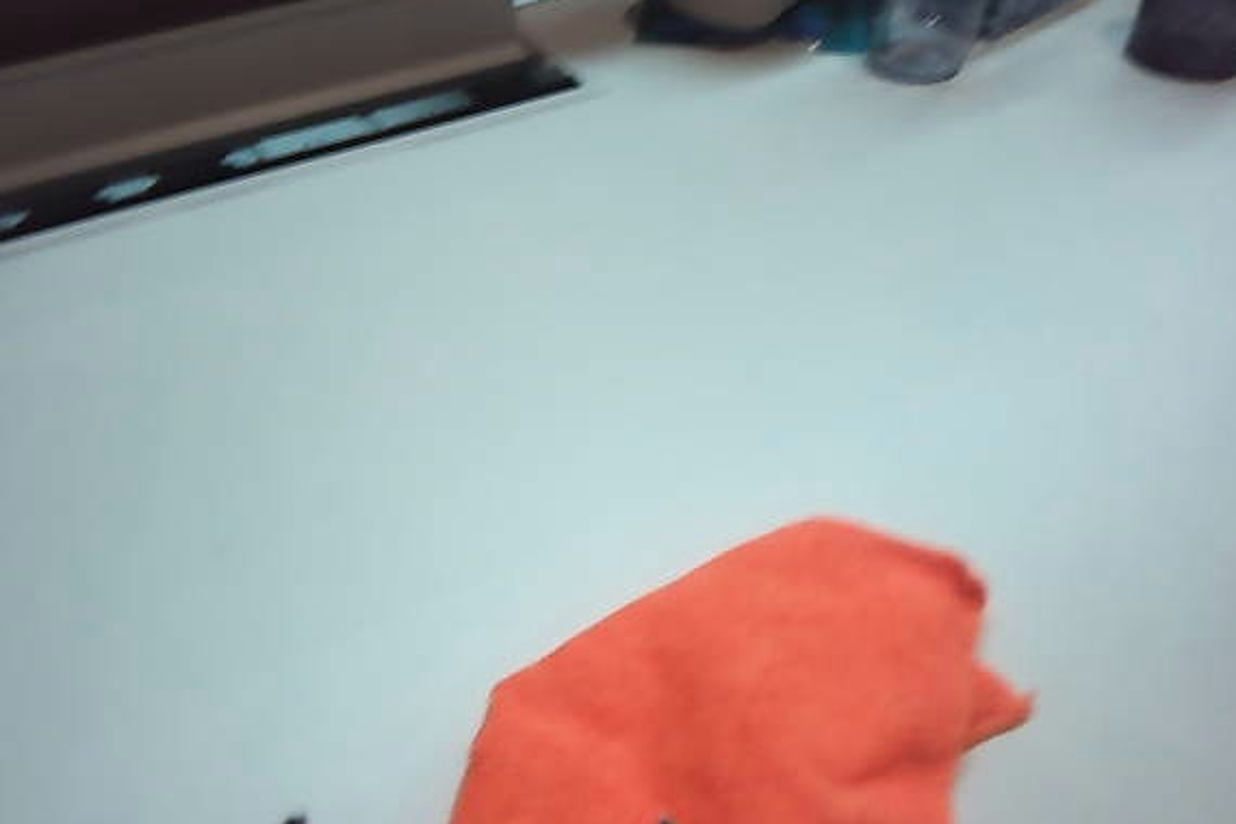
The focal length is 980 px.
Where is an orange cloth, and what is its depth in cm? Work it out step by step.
Pixel: (773, 766)
Edges: (471, 751), (968, 751)
Span in the image = 968 − 471 = 497 px
Real span ≈ 15.5 cm
Distance from the camera = focal length × real span / span in the image = 980 × 15.5 / 497 = 30.6 cm
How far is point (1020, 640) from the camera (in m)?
0.346
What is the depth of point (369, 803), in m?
0.310
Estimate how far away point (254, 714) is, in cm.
33.2
